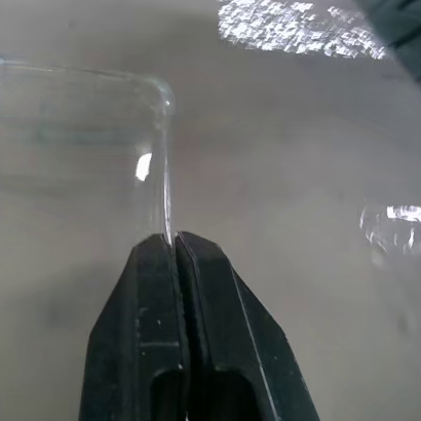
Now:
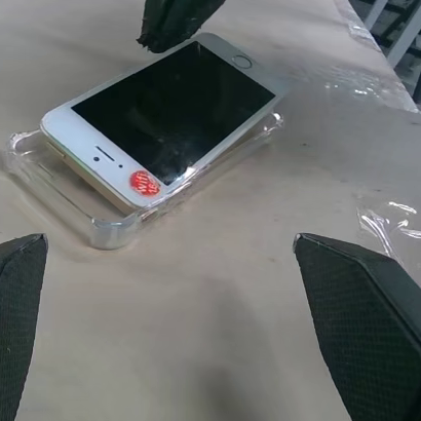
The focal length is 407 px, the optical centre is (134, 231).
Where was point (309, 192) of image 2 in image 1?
[312, 227]
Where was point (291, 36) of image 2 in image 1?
out of view
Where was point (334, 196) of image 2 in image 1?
[338, 224]
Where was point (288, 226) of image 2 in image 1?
[303, 290]
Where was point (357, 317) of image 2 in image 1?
on the gripper
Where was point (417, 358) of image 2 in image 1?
on the gripper
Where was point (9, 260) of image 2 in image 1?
on the gripper
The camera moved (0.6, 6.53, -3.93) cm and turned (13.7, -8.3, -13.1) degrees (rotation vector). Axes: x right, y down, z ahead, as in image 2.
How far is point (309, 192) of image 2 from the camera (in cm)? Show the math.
Same point in image 1: (312, 227)
Lens distortion: small
Corrected for the turn = (312, 227) rotated by (-13.7, 8.3, 13.1) degrees = (380, 383)
Shift in y = 383 - 192 = 191 px
Pixels from centre = 383 - 231 = 152 px
Depth = (focal length * move down - pixels from centre * move ahead) / shift = (407 * 6.53 - 152 * (-3.93)) / 191 = (2657.71 - (-597.36)) / 191 = 3255.07 / 191 = 17.0 cm
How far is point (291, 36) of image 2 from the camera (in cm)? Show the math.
Same point in image 1: out of view, so can't triangulate
Depth ≈ 28.4 cm
